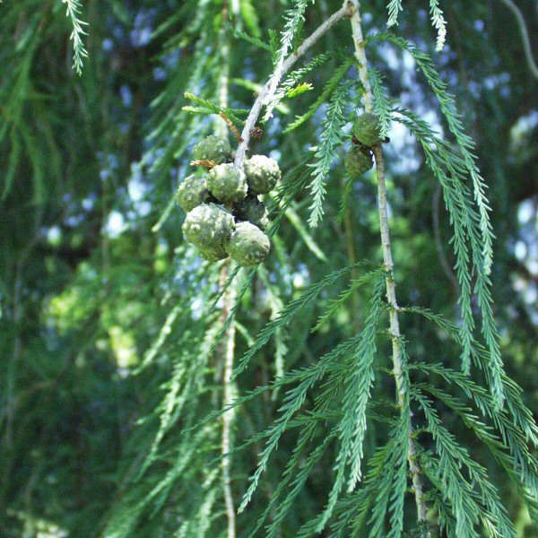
the green seed cone at pixel x=209, y=228 depth value	49.5 cm
sensor-to-surface at x=263, y=177 distance	51.6 cm
measured depth of the surface at x=465, y=210	52.5 cm
